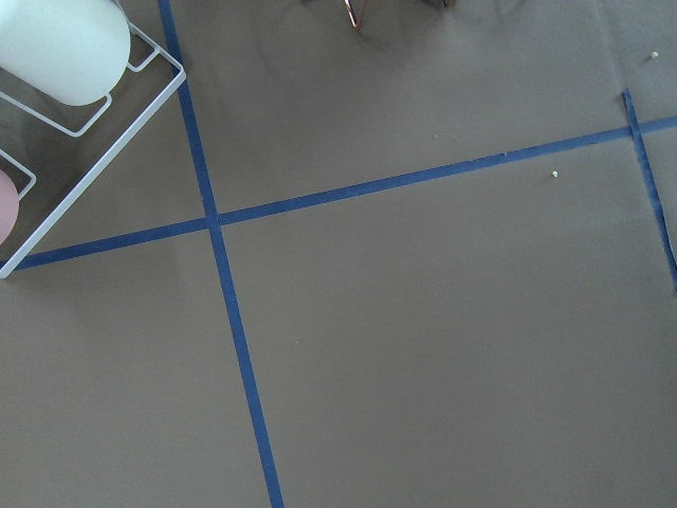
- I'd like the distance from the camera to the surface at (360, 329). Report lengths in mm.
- 422 millimetres.
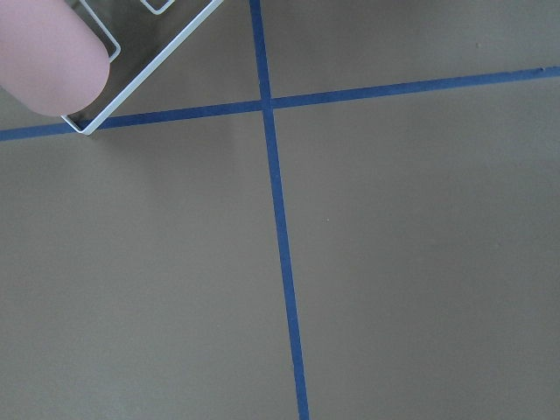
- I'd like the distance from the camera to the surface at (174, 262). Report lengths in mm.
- 389 millimetres.
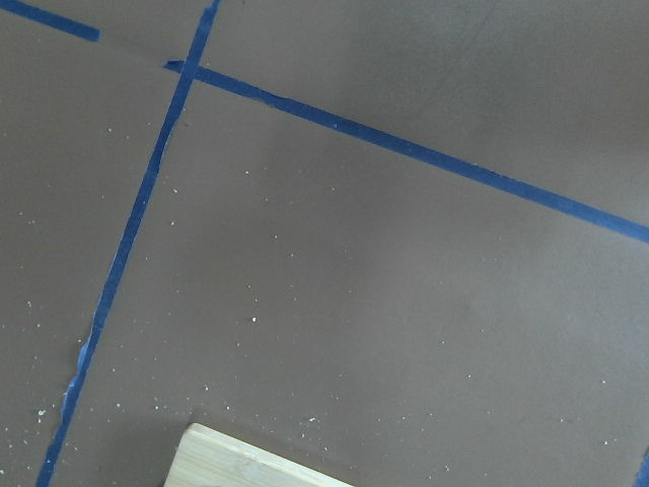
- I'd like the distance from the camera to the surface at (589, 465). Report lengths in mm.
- 326 millimetres.
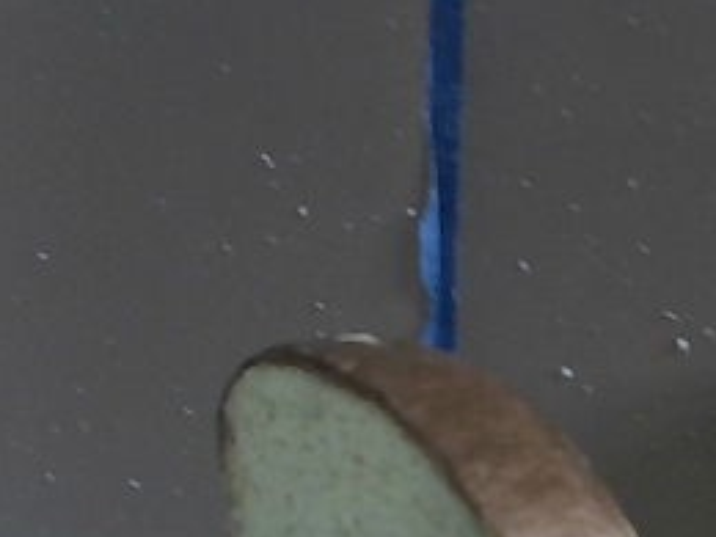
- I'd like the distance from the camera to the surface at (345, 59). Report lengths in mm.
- 324 millimetres.
